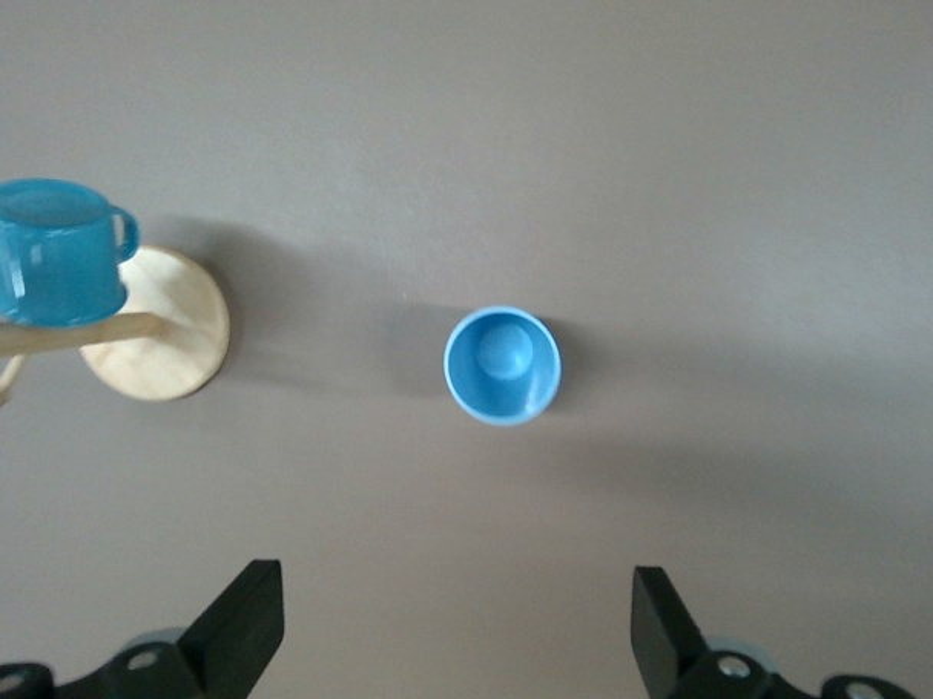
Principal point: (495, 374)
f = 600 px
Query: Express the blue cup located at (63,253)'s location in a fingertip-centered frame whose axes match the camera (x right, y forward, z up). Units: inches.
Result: (-9.8, 7.4, 5.3)
